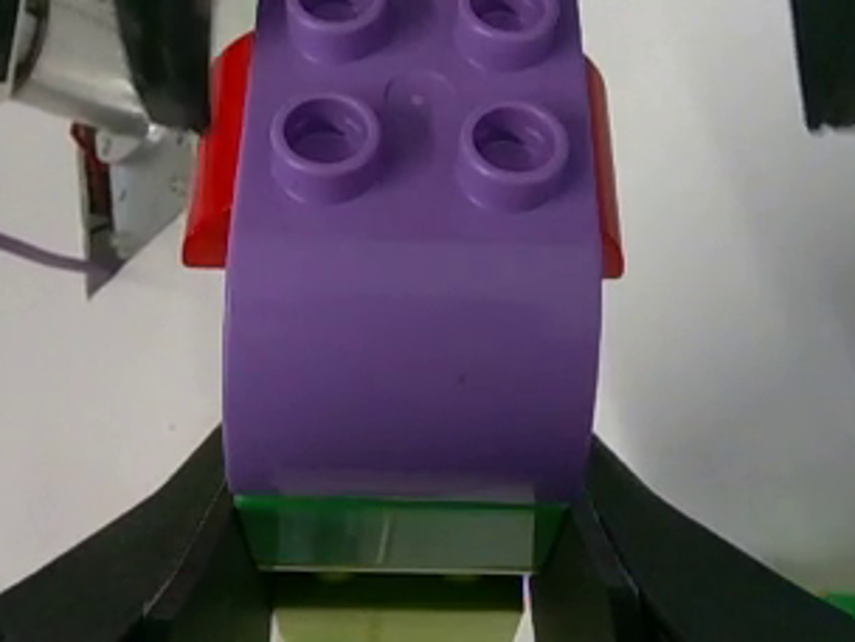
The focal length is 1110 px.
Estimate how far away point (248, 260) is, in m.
0.092
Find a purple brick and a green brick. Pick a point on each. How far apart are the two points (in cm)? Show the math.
Purple brick: pixel (417, 218), depth ≈ 9.3 cm
Green brick: pixel (293, 533), depth ≈ 10.9 cm
Difference across the image ≈ 3.3 cm
Depth difference = 10.9 - 9.3 = 1.6 cm
Total distance = √(difference across the image² + depth difference²) = √(3.3² + 1.6²) = 3.7 cm
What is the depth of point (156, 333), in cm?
57.4
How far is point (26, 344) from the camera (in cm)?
68.5
